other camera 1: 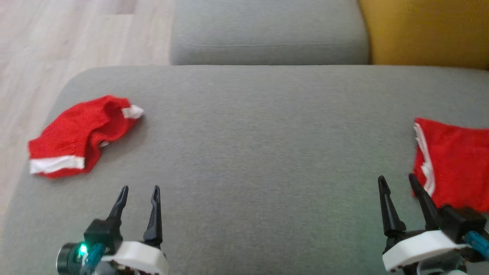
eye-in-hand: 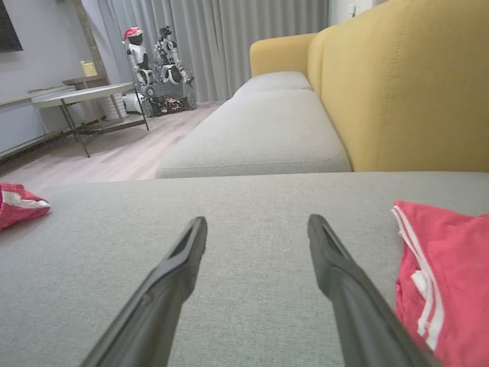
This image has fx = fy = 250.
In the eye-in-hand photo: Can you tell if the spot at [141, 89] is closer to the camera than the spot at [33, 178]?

no

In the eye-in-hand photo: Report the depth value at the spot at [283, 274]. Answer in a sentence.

The camera depth at the spot at [283, 274] is 0.8 feet.

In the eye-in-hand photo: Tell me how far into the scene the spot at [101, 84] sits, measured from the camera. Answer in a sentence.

The depth of the spot at [101, 84] is 10.0 feet.

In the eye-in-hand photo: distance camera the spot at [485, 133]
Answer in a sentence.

The spot at [485, 133] has a depth from the camera of 1.6 feet.

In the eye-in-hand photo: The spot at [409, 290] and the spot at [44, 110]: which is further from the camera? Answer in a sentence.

Out of the spot at [409, 290] and the spot at [44, 110], the one further from the camera is the spot at [44, 110].

